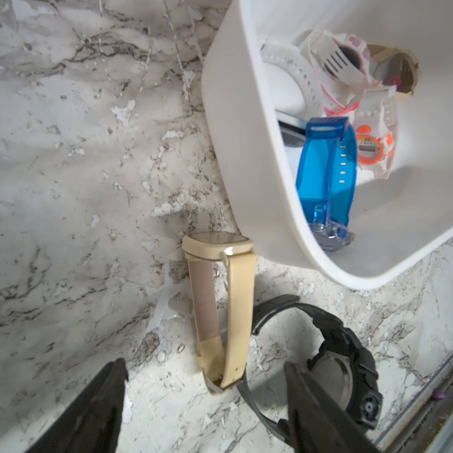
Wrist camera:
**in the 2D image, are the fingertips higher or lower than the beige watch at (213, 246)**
Lower.

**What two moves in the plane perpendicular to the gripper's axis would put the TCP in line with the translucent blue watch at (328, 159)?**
Right 7.4 centimeters, up 5.6 centimeters.

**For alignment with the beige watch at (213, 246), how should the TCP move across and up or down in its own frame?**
Right 0.5 centimeters, up 3.0 centimeters.

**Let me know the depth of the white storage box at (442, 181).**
22.9 centimeters.

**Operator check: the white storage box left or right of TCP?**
Right.

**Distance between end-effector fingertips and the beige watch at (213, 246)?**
4.9 centimeters.

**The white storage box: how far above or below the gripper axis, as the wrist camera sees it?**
Up 2.2 centimeters.

